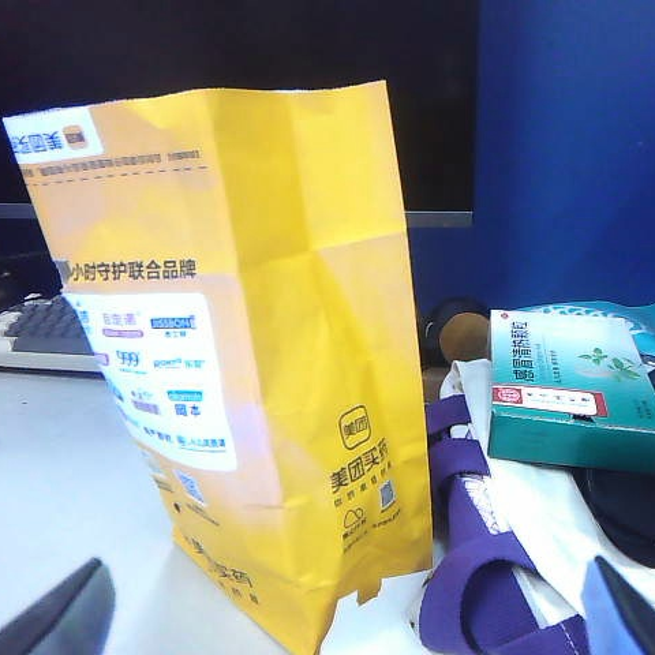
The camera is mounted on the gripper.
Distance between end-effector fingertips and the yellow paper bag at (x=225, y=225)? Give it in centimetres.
18.5cm
